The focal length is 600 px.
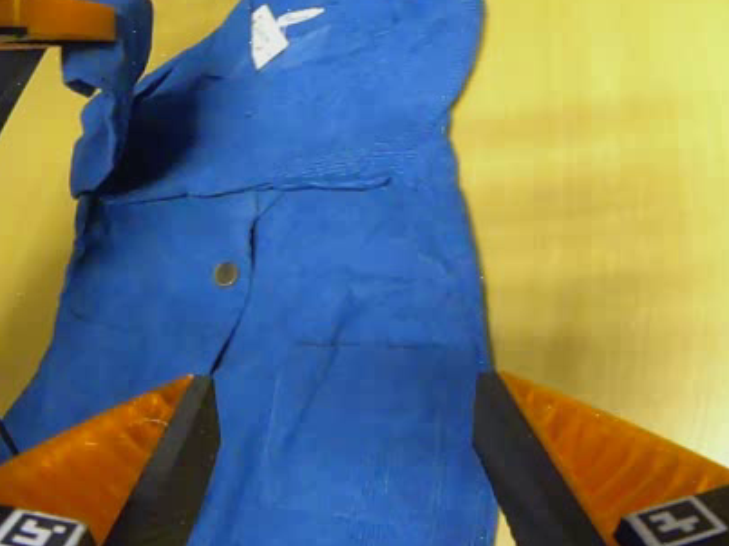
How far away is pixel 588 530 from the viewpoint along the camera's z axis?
0.085 metres

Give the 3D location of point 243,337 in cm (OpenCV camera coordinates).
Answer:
(-8.9, 5.7, 42.7)

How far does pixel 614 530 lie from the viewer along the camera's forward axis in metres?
0.083

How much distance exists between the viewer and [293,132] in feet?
1.583

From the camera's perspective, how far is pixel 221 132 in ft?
1.715

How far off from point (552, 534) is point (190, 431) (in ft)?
0.261

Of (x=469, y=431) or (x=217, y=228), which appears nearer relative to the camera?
(x=469, y=431)

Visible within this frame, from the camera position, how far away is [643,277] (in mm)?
331

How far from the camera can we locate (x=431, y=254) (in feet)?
1.269

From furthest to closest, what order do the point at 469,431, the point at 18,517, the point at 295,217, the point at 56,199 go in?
the point at 56,199
the point at 295,217
the point at 469,431
the point at 18,517

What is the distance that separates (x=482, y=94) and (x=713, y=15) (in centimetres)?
20.8

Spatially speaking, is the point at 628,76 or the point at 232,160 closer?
the point at 628,76

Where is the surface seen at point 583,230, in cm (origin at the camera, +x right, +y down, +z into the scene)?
(14.3, -2.6, 35.9)

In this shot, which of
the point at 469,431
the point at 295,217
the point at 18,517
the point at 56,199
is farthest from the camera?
the point at 56,199

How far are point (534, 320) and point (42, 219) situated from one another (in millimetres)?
580

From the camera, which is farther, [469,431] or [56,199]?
[56,199]

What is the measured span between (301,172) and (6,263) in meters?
0.446

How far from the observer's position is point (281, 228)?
45.6 cm

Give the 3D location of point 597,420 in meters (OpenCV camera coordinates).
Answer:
(0.053, 0.040, 0.121)

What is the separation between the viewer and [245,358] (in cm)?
41.7

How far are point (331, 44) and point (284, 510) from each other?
0.448 meters

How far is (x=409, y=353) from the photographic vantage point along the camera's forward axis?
1.214 feet

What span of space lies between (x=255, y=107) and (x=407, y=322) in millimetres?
283
